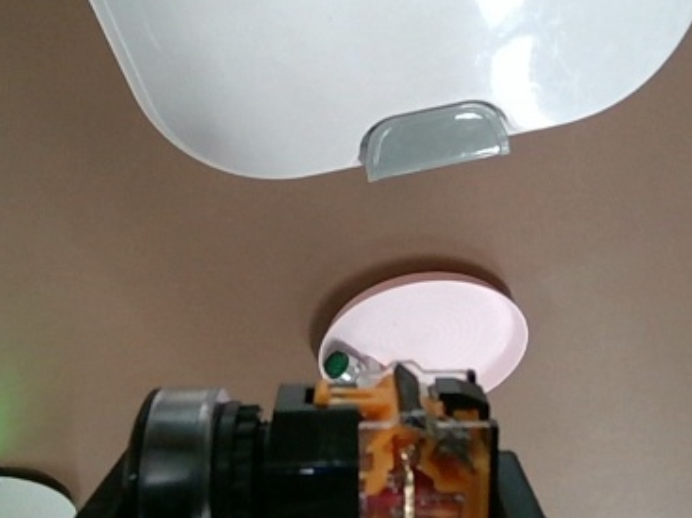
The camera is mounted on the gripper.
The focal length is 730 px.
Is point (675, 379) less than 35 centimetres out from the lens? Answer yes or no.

no

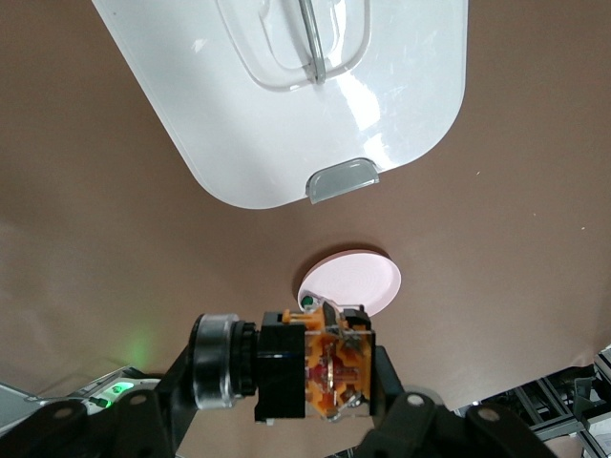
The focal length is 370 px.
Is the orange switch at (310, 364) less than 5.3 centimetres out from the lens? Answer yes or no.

no

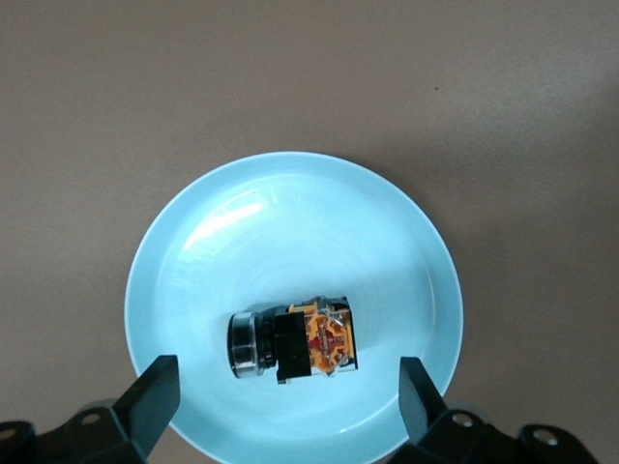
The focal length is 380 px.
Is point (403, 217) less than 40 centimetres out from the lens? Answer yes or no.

yes

